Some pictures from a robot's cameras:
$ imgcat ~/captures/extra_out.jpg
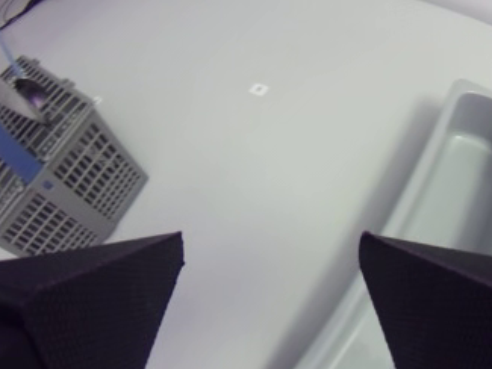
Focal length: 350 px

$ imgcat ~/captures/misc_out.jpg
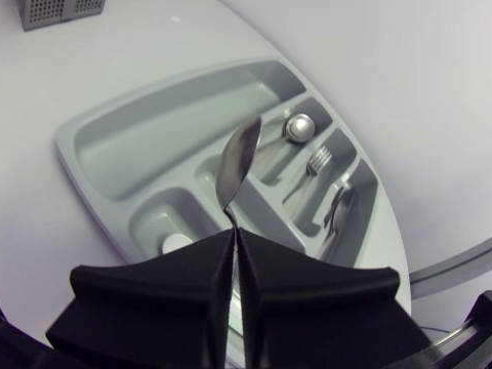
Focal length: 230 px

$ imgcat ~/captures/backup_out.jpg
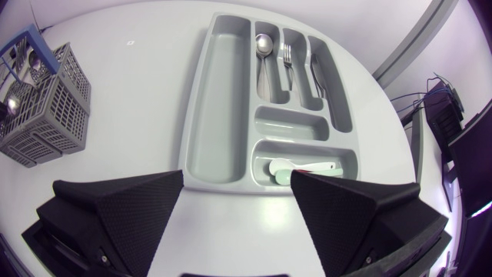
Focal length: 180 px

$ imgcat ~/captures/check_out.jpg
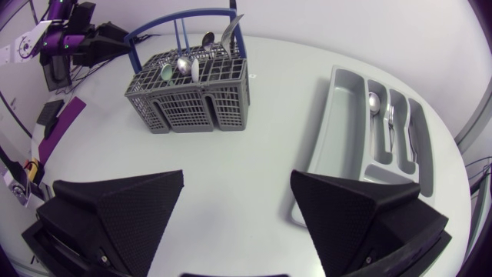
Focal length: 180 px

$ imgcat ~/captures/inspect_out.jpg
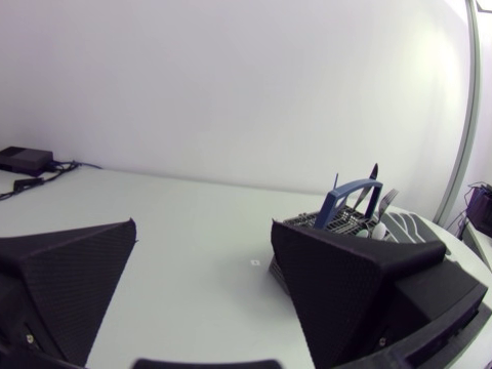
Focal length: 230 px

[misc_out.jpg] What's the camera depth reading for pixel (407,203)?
0.573 m

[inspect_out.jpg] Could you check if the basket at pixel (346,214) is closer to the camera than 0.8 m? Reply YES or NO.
YES

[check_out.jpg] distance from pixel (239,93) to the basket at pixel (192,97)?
0.077 m

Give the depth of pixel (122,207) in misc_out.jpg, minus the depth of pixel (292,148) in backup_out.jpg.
-0.103 m

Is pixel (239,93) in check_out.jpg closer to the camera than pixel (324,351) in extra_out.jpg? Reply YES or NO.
NO

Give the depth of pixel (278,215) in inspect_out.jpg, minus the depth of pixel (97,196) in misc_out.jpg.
0.538 m

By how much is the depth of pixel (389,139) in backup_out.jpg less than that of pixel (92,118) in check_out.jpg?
0.098 m

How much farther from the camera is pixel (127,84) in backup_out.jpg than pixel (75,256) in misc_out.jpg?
0.137 m

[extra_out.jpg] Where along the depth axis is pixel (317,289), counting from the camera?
0.262 m

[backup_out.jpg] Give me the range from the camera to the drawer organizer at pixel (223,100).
0.290 m

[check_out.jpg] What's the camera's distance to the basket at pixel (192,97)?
0.275 m

